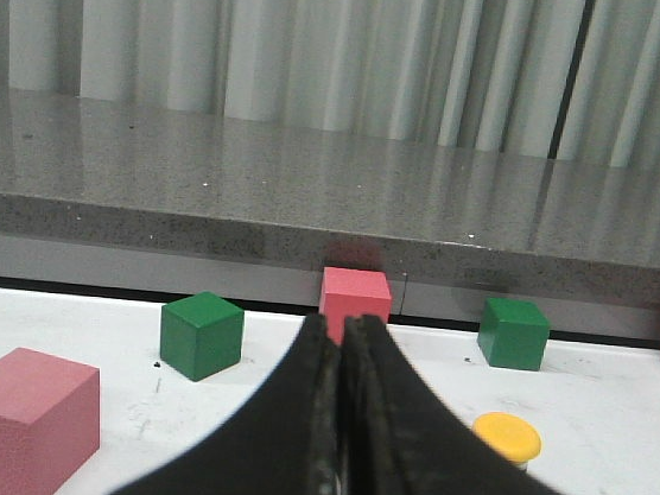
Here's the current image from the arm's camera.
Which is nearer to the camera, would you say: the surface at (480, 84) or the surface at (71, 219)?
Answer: The surface at (71, 219).
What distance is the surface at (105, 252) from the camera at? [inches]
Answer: Approximately 22.7 inches.
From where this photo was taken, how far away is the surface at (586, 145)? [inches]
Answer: Approximately 46.7 inches.
